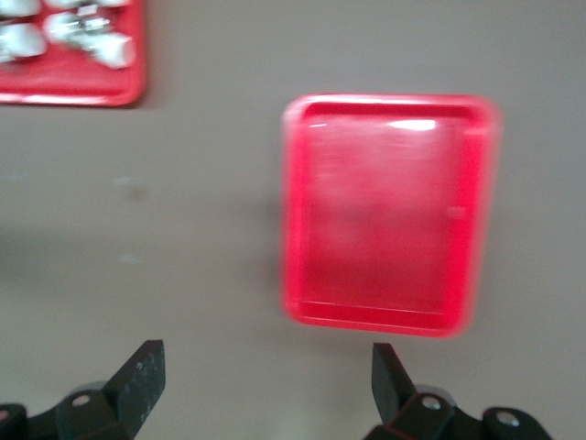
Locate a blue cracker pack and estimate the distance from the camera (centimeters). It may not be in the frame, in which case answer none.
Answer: none
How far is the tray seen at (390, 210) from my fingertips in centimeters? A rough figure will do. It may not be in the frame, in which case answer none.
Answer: 39cm
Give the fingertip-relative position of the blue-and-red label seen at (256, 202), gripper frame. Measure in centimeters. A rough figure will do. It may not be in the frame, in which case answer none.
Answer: none
